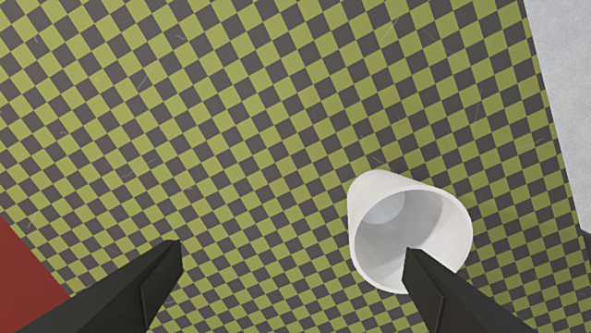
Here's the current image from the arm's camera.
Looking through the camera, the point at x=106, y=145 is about 10 inches away.
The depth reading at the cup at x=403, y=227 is 10 inches.
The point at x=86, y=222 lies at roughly 11 inches from the camera.
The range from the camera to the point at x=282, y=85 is 9 inches.
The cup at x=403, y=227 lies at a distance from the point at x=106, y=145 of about 11 inches.
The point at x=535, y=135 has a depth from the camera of 9 inches.
